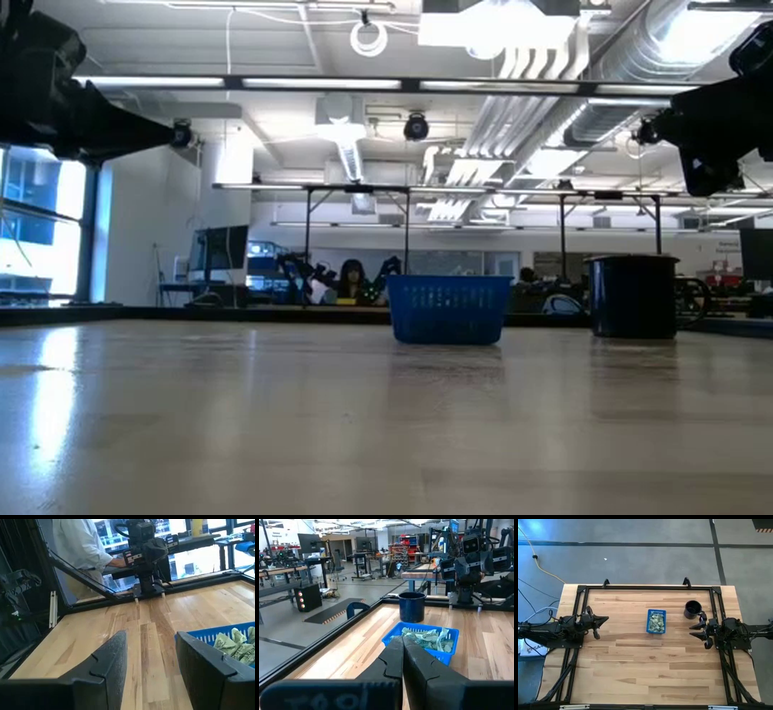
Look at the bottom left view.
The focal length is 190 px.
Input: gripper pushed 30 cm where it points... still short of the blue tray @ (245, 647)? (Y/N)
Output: N
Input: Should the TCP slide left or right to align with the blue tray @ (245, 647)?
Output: right
